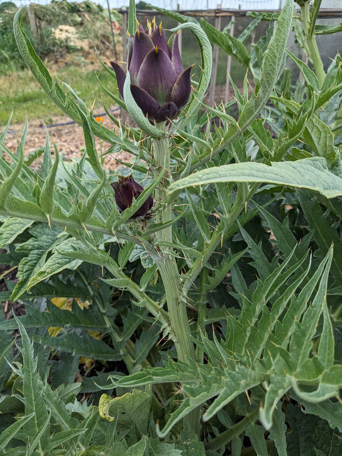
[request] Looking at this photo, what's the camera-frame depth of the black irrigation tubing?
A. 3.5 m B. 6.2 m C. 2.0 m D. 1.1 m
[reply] A
